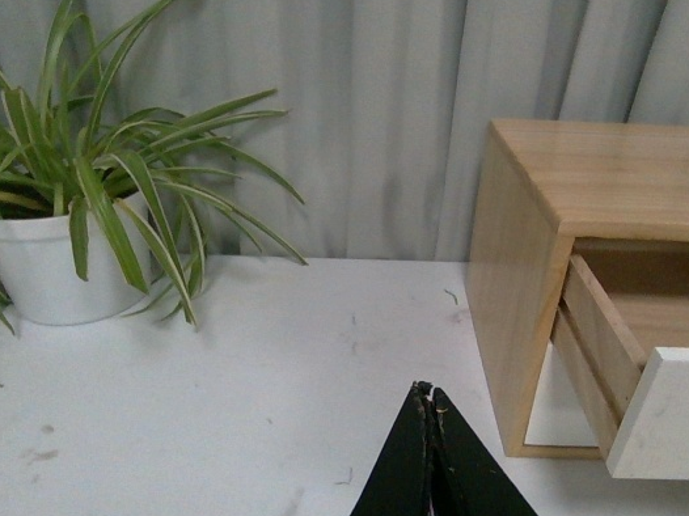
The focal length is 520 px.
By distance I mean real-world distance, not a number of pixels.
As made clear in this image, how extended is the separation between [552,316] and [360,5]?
0.383 metres

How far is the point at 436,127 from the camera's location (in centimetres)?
61.2

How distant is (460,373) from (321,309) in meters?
0.179

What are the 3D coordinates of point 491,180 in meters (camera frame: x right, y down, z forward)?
(0.146, -0.077, 0.512)

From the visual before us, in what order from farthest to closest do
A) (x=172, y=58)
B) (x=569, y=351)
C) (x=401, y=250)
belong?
(x=401, y=250) → (x=172, y=58) → (x=569, y=351)

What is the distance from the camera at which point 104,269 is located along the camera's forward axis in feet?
1.795

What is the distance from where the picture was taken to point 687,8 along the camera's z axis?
507 millimetres

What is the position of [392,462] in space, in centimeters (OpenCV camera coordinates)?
(0.7, 3.0, 7.5)

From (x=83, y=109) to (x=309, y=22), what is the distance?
0.276m

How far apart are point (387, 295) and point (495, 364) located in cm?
20.1

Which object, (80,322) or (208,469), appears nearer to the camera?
(208,469)

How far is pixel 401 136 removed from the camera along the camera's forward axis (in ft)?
2.036

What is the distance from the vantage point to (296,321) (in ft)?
1.922

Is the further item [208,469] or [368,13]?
[368,13]

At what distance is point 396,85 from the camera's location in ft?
1.932

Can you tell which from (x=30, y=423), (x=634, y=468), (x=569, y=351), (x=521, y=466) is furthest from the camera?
(x=30, y=423)

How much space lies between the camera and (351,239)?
70.5 centimetres

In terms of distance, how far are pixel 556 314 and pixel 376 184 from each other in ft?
1.162

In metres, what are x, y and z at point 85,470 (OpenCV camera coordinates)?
(-0.200, 0.165, 0.407)

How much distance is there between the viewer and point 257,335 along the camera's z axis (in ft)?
1.840

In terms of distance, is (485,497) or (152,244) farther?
(152,244)

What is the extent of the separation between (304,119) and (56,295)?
1.073 ft

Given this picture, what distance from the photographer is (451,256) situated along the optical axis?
2.311ft
